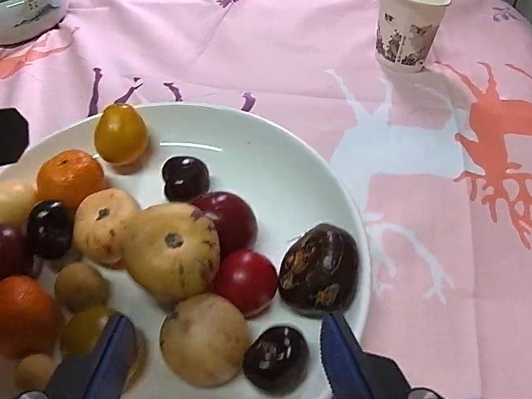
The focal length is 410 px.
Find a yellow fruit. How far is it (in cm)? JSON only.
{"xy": [120, 134], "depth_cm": 26.2}
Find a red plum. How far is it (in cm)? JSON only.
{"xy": [252, 283], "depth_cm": 19.5}
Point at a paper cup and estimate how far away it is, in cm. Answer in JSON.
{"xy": [409, 23], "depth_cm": 31.3}
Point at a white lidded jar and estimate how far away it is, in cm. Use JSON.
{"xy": [24, 6], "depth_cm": 45.8}
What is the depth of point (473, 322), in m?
0.19
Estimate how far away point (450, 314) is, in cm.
19.9
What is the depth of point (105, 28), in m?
0.47
